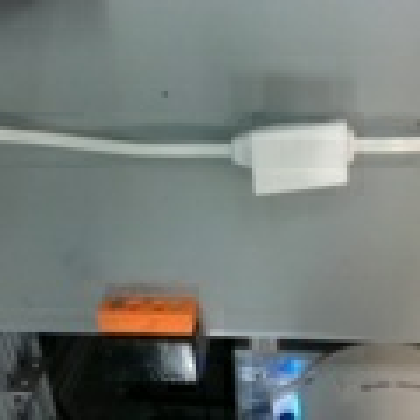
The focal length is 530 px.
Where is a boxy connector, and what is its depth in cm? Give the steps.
Pixel: (299, 159)
Opposite edges: (236, 163), (351, 150)
Apparent size = √((351 - 236)² + (163 - 150)²) = 116 px
True size ≈ 5.5 cm
Distance = focal length · true size / apparent size = 530 · 5.5 / 116 = 25.1 cm
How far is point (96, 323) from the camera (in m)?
0.33
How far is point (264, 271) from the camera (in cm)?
29.9
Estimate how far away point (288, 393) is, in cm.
46.2
